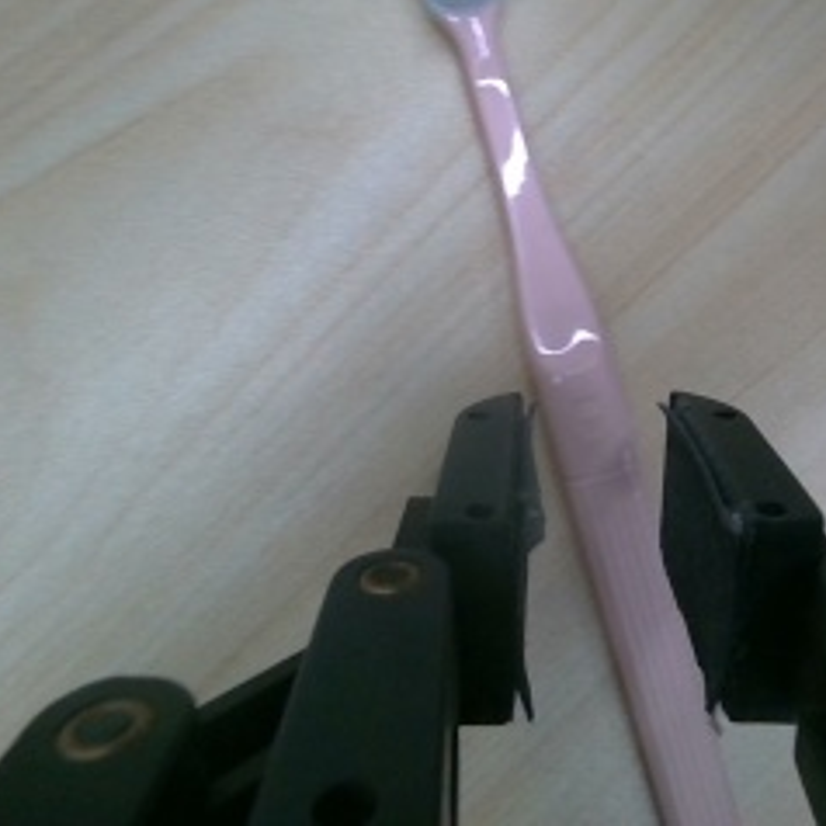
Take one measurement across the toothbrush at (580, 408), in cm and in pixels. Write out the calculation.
Physical size ≈ 1.5 cm
Opposite edges: (544, 419), (627, 396)
Apparent size = sqrt((627 - 544)^2 + (419 - 396)^2) = 86 px
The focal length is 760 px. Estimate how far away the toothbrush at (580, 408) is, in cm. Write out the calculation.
Distance from the camera = focal length * physical size / apparent size = 760 * 1.5 / 86 = 13.3 cm
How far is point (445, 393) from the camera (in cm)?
12.3
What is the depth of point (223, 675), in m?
0.118
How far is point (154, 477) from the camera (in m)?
0.115
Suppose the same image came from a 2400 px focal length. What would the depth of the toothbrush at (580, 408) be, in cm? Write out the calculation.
Distance from the camera = focal length * physical size / apparent size = 2400 * 1.5 / 86 = 41.9 cm
